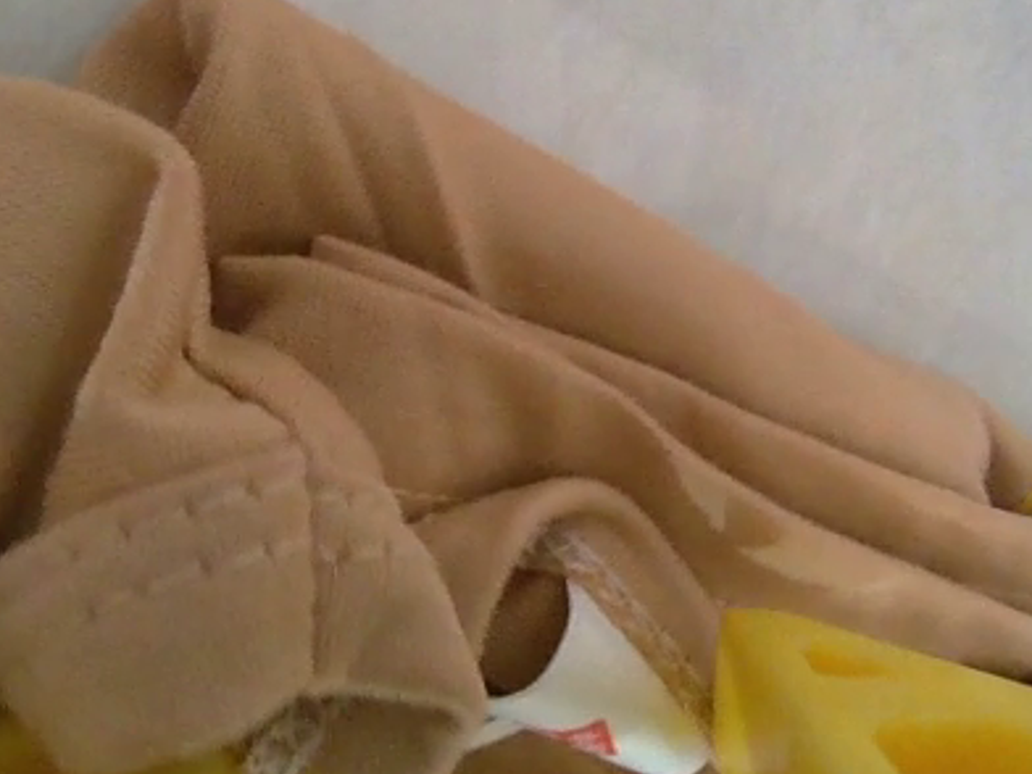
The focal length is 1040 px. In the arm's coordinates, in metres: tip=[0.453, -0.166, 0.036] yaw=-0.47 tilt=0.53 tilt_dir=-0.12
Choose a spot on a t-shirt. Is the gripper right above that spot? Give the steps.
T-shirt: pixel (464, 298)
Spot straight below the gripper: (509, 666)
Error right in the image ≈ -0.001 m
Error up in the image ≈ 0.033 m
Image right, in the arm's axes = (cos(yaw), sin(yaw)) = (cos(-0.47), sin(-0.47)) = (0.892, -0.453)
Image up, in the arm's axes = (-sin(yaw), cos(yaw)) = (0.453, 0.892)
Move = error right * image right + error up * image up = -0.001 * (0.892, -0.453) + 0.033 * (0.453, 0.892) = (0.014, 0.030) m
New position = tip + move = (0.453, -0.166) + (0.014, 0.030) = (0.467, -0.136) m
Distance to move = sqrt(0.014^2 + 0.030^2) = 0.033 m
Lined up (within 0.02 m)? 0.033 >= 0.02, so no
